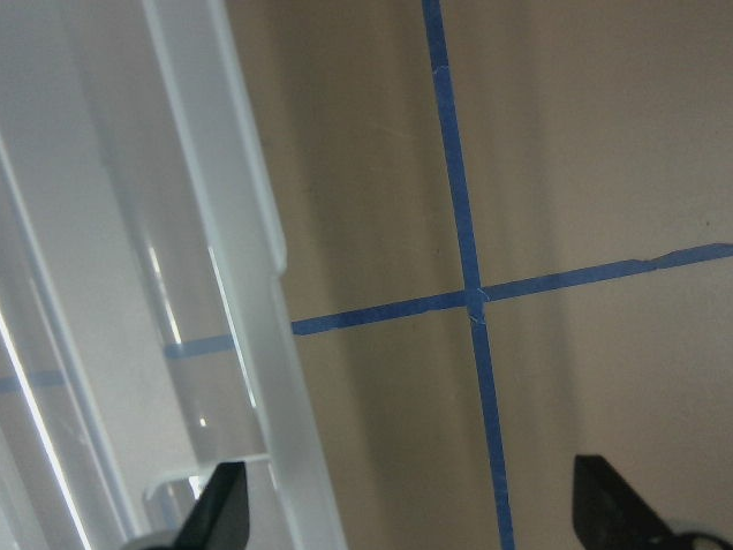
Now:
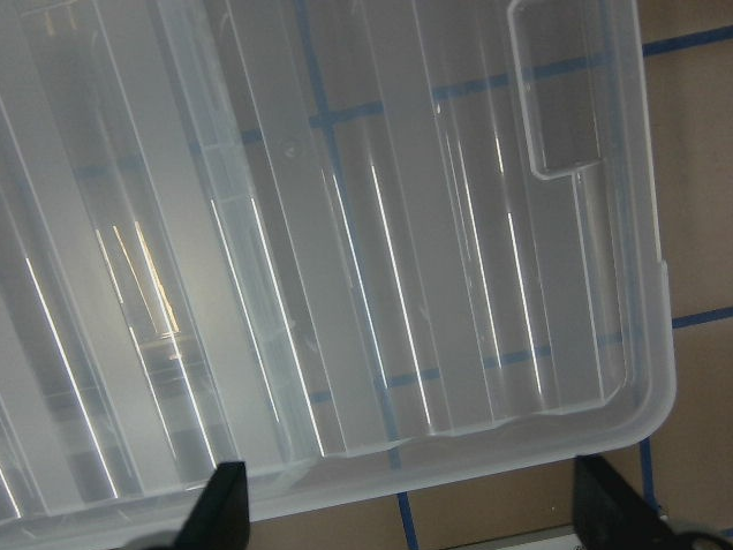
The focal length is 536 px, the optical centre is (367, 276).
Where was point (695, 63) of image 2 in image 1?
[585, 303]
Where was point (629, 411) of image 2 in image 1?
out of view
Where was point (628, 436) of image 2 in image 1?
out of view
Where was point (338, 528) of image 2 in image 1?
out of view
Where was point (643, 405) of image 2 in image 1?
out of view
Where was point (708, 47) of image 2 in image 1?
[602, 283]
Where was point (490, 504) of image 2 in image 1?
out of view
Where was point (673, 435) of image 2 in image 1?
out of view
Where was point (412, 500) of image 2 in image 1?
out of view
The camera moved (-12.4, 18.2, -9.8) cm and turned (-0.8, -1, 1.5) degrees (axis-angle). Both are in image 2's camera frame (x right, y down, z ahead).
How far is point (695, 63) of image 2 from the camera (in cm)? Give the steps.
Same point in image 1: (585, 303)
Lens distortion: small
With the camera's turn undone = (585, 303) rotated by (0.8, 1, -1.5) degrees = (596, 290)
Parallax in y = 290 − 63 = 227 px
Pixels from centre = 290 − 276 = 14 px
Depth = (focal length × move down − pixels from centre × move ahead) ÷ parallax = (536 × 18.2 − 14 × (-9.8)) ÷ 227 = (9755.2 − (-137.2)) ÷ 227 = 9892.4 ÷ 227 = 43.6 cm
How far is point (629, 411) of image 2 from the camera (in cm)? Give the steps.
Same point in image 1: out of view, so can't triangulate
Depth by eye ≈ 29.8 cm
